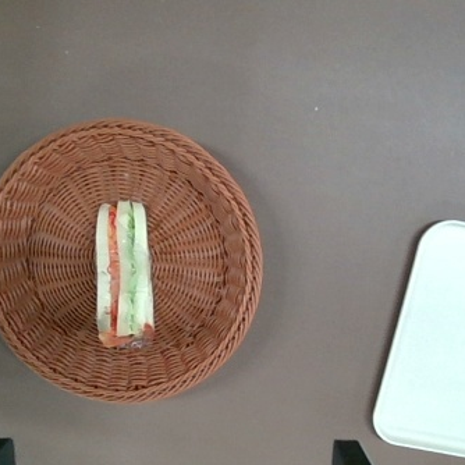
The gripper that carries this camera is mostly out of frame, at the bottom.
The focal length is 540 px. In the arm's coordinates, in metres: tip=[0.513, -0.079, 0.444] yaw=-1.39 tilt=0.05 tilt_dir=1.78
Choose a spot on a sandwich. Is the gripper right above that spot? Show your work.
Sandwich: at (121, 274)
Spot straight below the gripper: (222, 257)
Gap right in the picture ≈ -0.092 m
Gap up in the picture ≈ -0.005 m
Picture right, in the arm's axes = (cos(yaw), sin(yaw)) = (cos(-1.39), sin(-1.39)) = (0.180, -0.984)
Picture up, in the arm's axes = (-sin(yaw), cos(yaw)) = (0.984, 0.180)
Move = gap right · picture right + gap up · picture up = -0.092 · (0.180, -0.984) + (-0.005) · (0.984, 0.180) = (-0.021, 0.090) m
New position = tip + move = (0.513, -0.079) + (-0.021, 0.090) = (0.492, 0.011) m
Length of the move = √((-0.021)² + 0.090²) = 0.092 m
Lined up (within 0.02 m)? 0.092 ≥ 0.02, so no
